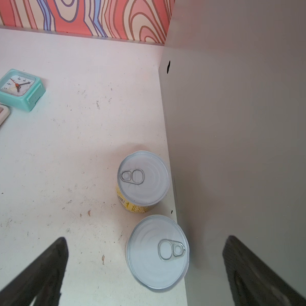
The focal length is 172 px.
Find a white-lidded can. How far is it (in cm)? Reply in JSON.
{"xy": [157, 252], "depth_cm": 20.2}
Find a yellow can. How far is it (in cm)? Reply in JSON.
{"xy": [143, 177], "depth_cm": 23.8}
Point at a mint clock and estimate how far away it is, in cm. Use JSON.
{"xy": [18, 88], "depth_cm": 31.4}
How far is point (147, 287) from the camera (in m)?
0.185
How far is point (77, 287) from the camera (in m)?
0.224
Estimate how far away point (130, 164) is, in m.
0.244
